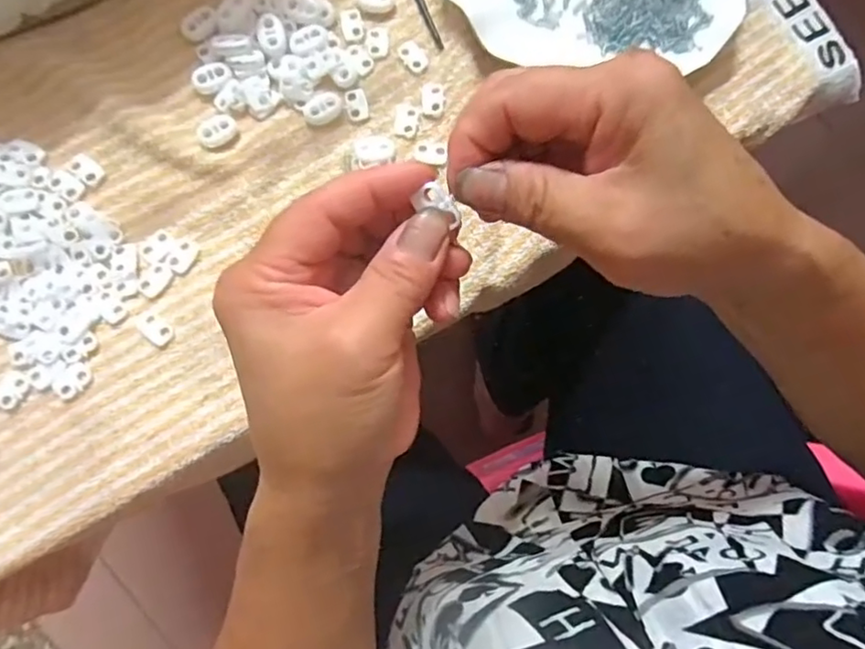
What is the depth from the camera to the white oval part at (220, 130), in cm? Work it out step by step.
Edge pixels: (196, 133), (239, 133)
True size across the view ≈ 2.4 cm
Size in the image = 239 - 196 = 43 px
Focal length ≈ 600 px
Depth = focal length * true size / size in the image = 600 * 2.4 / 43 = 33.5 cm
